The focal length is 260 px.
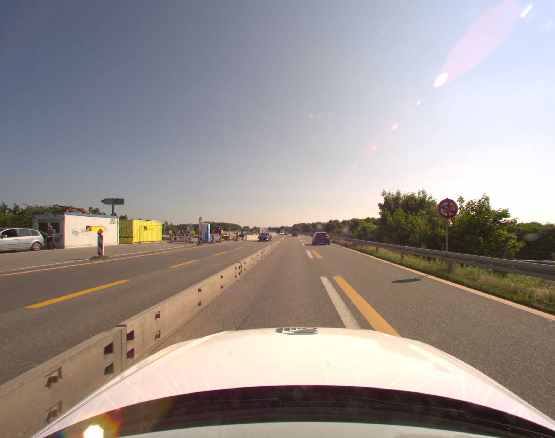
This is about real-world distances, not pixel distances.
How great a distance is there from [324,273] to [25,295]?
8.27 meters

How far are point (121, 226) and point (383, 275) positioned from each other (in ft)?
94.3

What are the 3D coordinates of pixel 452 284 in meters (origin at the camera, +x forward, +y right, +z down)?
(6.73, 4.90, 1.81)

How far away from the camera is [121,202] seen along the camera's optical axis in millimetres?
33223

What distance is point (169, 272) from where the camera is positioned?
10173 mm

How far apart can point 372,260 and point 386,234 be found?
11.3 meters

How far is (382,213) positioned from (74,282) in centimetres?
2780

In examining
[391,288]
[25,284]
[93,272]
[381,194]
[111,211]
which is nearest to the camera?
[391,288]

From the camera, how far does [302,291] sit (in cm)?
640

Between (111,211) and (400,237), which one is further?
(111,211)

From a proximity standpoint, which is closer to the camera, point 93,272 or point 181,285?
point 181,285

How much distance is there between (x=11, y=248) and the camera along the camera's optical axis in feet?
55.1

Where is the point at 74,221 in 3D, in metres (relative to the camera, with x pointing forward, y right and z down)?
(21.51, -16.06, 0.28)

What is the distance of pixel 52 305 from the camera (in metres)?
5.68

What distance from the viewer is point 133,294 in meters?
6.60

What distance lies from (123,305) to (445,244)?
16281mm

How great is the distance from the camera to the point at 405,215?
990 inches

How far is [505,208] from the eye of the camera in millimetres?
15215

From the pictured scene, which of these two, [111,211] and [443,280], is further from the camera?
[111,211]

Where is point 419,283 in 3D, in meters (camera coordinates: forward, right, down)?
(7.03, 4.12, 1.83)

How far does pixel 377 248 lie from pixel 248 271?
10175 millimetres

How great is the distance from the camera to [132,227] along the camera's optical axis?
93.9 ft

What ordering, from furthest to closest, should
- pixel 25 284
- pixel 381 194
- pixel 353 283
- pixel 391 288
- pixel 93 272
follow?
pixel 381 194
pixel 93 272
pixel 25 284
pixel 353 283
pixel 391 288
